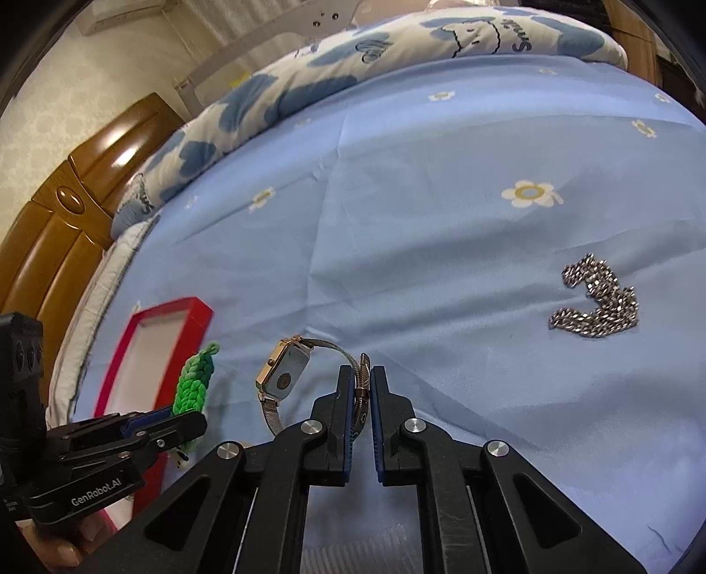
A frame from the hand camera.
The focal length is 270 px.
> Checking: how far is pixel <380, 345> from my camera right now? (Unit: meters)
Roughly 0.161 m from the viewpoint.
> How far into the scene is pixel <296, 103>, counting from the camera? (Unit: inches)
Approximately 22.1 in.
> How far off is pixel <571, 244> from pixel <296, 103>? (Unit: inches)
Roughly 28.2 in in a straight line.
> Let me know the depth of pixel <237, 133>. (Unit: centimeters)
About 61.8 cm from the camera.
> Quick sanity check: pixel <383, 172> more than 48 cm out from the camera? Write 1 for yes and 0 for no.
0
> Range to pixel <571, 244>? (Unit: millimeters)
It's 141 mm away.
